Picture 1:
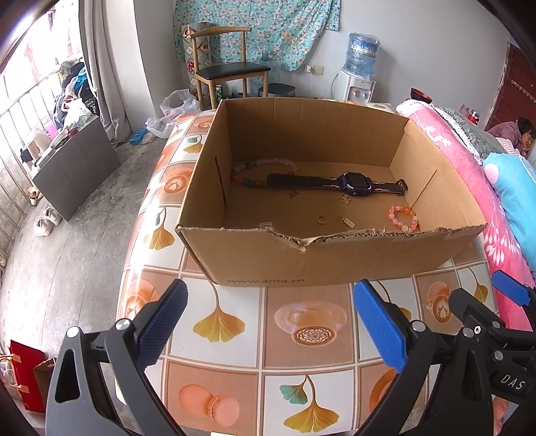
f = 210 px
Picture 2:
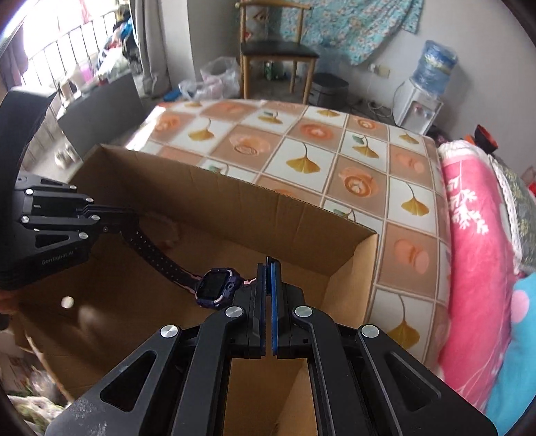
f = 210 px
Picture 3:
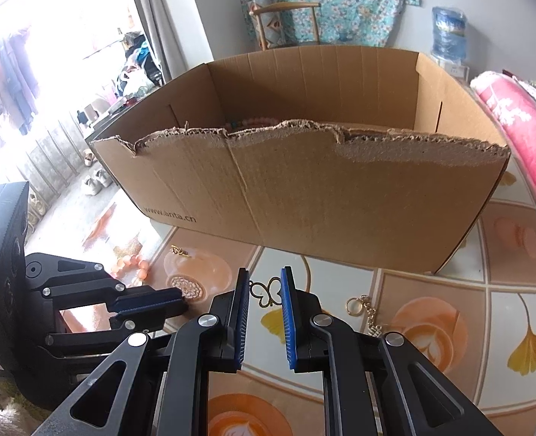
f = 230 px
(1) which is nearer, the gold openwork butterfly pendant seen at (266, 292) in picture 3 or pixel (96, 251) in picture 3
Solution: The gold openwork butterfly pendant seen at (266, 292) in picture 3 is nearer.
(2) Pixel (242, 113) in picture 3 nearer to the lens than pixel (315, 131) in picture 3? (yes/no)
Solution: No
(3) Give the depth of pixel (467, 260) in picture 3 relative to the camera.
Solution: Close to 13.5 centimetres.
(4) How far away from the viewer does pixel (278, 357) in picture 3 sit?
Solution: Estimated at 13.1 centimetres.
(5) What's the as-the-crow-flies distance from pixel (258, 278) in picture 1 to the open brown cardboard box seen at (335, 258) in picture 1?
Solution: That's roughly 7.5 centimetres.
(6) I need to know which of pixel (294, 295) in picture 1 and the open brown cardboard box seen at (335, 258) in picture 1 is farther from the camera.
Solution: Looks like pixel (294, 295) in picture 1.
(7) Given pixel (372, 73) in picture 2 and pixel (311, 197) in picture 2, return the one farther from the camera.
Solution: I think pixel (372, 73) in picture 2.
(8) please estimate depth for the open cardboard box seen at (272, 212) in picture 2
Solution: Estimated at 16.6 centimetres.
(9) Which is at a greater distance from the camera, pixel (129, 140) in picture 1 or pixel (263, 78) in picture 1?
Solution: pixel (129, 140) in picture 1
